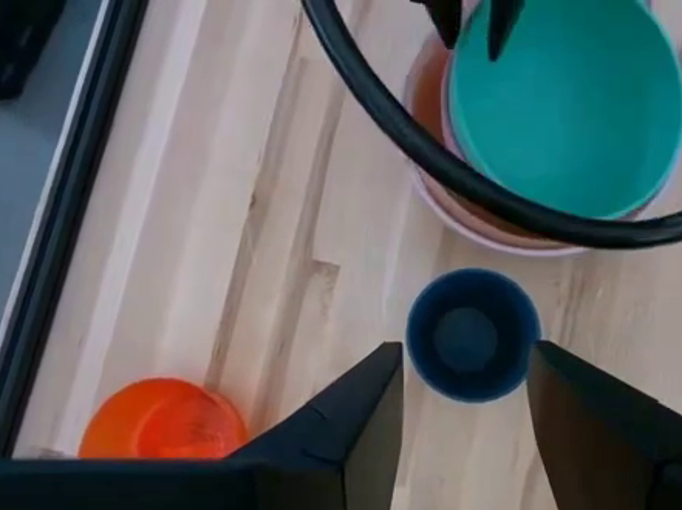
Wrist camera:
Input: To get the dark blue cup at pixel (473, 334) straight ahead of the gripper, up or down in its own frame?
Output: down
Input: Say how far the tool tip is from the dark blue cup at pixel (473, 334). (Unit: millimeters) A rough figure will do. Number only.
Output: 272
